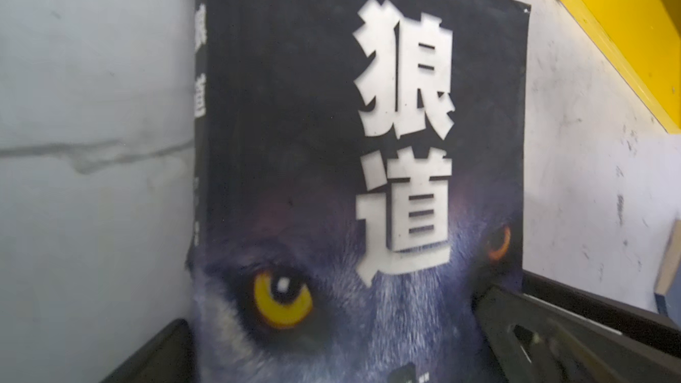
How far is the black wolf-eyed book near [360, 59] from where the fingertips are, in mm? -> about 79 millimetres
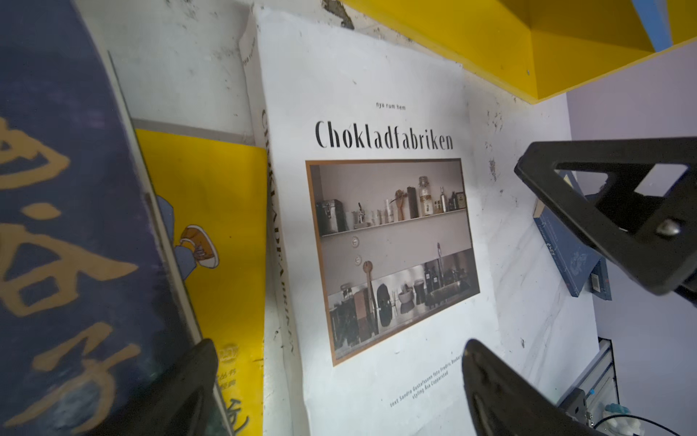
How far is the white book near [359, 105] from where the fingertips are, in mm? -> about 134 millimetres
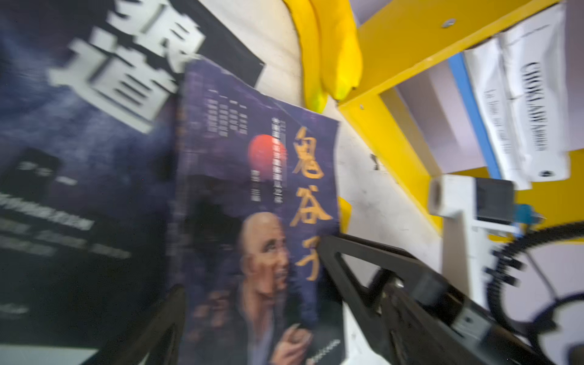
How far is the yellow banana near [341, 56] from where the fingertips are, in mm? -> about 202 millimetres
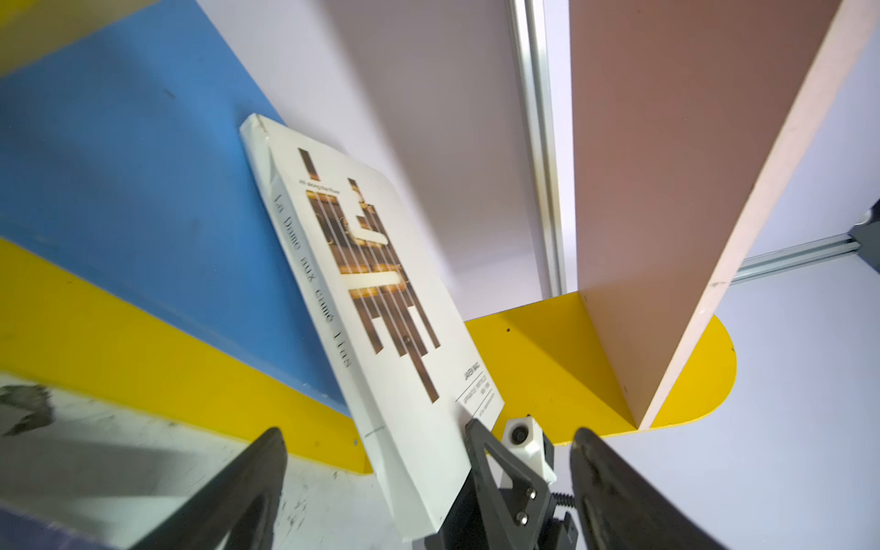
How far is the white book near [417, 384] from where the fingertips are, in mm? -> about 128 millimetres
